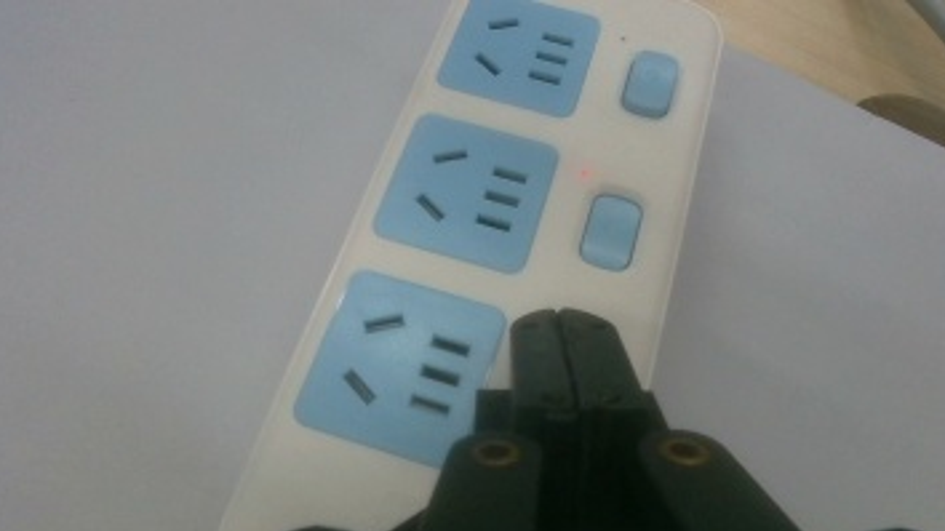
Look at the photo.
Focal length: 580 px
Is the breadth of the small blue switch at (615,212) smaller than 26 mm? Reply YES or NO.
YES
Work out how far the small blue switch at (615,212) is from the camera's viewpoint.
130 mm, roughly.
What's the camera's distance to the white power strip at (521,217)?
Estimated at 129 mm.
